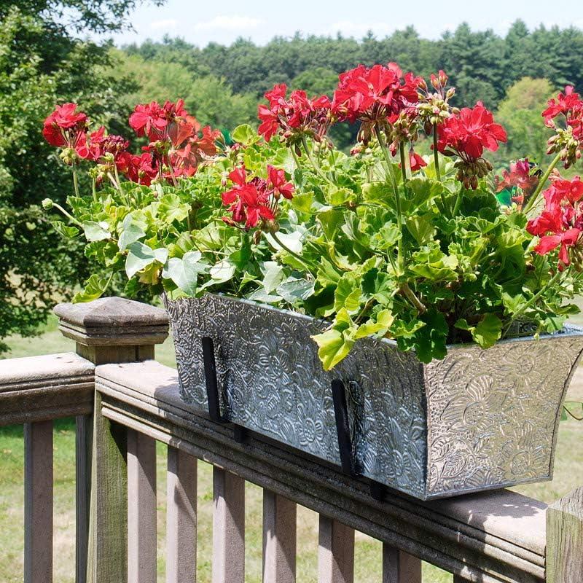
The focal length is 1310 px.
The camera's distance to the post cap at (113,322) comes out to 2.2 metres.
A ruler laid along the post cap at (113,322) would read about 0.2 metres.
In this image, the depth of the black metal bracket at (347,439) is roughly 1.5 metres.
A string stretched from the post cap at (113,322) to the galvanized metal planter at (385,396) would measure 0.8 metres.
